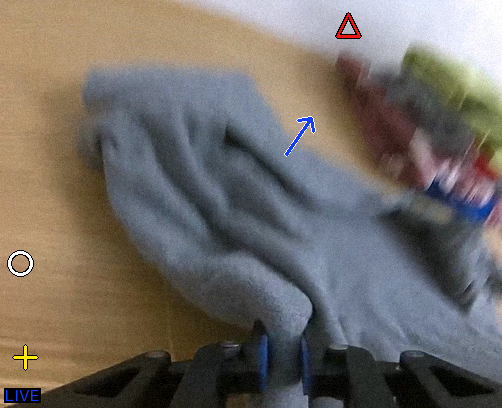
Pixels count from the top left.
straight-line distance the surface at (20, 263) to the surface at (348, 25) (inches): 26.6
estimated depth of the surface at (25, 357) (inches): 6.5
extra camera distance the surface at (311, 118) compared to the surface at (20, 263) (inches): 13.3
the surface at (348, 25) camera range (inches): 24.3
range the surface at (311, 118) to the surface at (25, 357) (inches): 19.6
